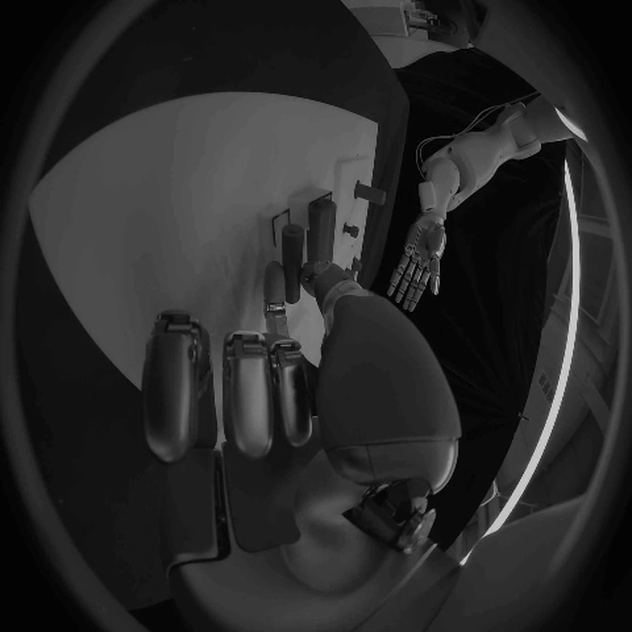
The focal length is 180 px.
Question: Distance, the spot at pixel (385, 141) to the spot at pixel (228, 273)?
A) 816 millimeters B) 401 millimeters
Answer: B

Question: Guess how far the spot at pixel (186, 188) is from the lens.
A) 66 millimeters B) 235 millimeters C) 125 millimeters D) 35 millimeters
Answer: A

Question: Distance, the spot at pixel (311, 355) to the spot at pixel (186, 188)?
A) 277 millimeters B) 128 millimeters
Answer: A

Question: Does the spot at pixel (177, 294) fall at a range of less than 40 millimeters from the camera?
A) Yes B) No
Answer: B

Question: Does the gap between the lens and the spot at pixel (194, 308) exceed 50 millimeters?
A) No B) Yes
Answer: B

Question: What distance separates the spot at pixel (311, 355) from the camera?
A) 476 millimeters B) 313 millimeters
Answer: B

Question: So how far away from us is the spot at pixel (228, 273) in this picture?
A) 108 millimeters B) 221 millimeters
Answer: A

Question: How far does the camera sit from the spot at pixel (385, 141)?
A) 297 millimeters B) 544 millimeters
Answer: A

